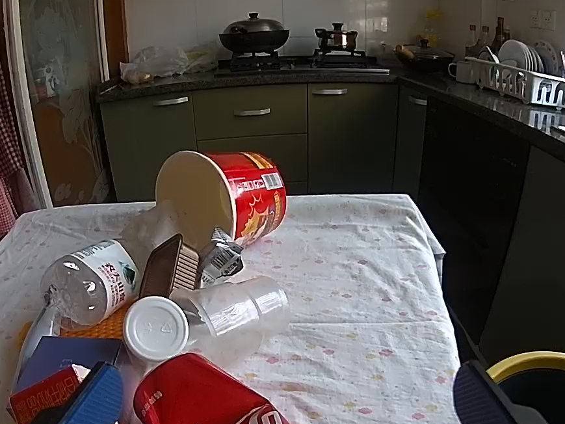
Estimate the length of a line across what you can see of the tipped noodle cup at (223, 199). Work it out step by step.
Real size: about 15.1 cm
Edges: (156, 199), (286, 199)
Size in pixels = 286 - 156 = 130 px
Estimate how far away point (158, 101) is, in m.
1.489
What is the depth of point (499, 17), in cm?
134.1
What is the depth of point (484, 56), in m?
1.265
